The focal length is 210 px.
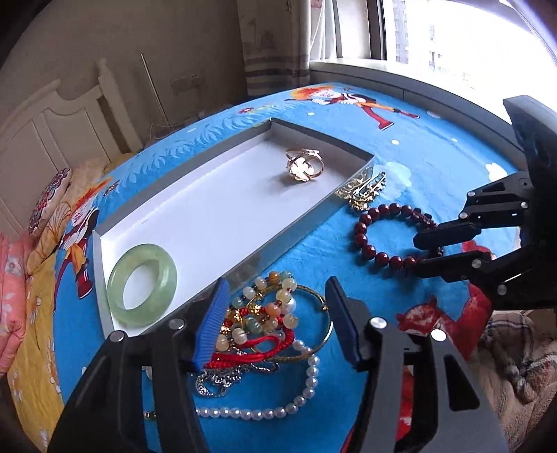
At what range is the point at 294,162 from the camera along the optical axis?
0.22 metres

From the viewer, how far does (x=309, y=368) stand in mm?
112

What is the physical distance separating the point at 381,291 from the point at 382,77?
0.58 meters

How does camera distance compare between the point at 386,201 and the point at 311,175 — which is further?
the point at 311,175

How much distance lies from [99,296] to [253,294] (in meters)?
0.14

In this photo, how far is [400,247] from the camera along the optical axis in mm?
160

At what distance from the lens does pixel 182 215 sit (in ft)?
0.72

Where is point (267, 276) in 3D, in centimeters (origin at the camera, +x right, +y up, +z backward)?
(-0.8, -3.6, -16.1)

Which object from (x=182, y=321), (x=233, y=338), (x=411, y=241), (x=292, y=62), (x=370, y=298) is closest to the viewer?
(x=182, y=321)

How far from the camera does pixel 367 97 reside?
0.41 m

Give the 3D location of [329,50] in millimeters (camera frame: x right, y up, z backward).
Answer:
(214, 734, -631)

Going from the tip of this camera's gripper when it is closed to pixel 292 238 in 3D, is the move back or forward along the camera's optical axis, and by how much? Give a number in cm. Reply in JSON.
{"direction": "forward", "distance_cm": 3.5}

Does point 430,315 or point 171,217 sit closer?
point 430,315

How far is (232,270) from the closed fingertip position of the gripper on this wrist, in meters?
0.03

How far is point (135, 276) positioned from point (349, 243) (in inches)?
8.02

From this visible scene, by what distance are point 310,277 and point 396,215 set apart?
0.339 feet

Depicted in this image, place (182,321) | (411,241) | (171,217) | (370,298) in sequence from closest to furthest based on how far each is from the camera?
(182,321) → (370,298) → (411,241) → (171,217)

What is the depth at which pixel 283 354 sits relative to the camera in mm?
123

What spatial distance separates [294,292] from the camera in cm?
15.2

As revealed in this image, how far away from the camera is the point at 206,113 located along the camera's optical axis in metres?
0.92

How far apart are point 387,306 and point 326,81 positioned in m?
0.75

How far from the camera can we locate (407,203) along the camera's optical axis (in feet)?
0.62

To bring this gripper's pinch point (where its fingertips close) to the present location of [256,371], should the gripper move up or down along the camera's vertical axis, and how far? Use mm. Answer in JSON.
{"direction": "down", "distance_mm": 58}

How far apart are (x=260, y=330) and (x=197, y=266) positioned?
3.39 inches

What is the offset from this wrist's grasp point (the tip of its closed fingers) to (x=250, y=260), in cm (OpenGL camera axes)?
(-1.8, 1.4, -1.3)

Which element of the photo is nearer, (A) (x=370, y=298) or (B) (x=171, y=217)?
(A) (x=370, y=298)

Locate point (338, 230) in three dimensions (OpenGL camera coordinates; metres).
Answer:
(0.053, -0.001, -0.182)
